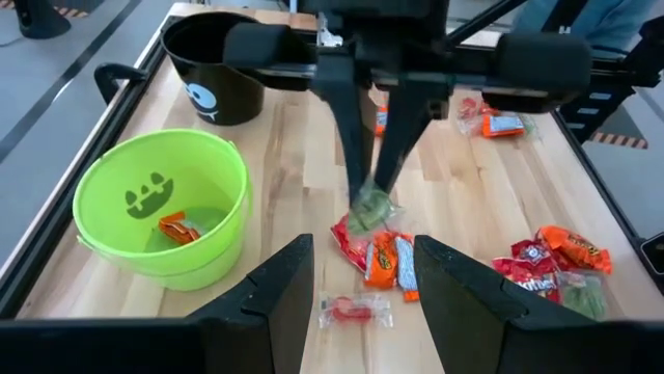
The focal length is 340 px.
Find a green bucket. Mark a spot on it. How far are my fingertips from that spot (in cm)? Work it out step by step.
Where the fingertips would meet: pixel (366, 249), depth ≈ 11.0 cm
Green bucket: pixel (171, 171), depth ≈ 37.9 cm
Forward = object depth − fingertip depth = 37.9 − 11.0 = 26.9 cm
Right of the fingertips ≈ -19.5 cm
Down from the fingertips ≈ -4.0 cm
Total distance = √(forward² + right² + down²) = √(26.9² + (-19.5)² + (-4.0)²) = 33.5 cm
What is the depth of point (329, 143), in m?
0.52
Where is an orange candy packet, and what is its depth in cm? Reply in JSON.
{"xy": [591, 258], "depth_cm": 41.3}
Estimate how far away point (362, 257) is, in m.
0.40
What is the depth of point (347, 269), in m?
0.40
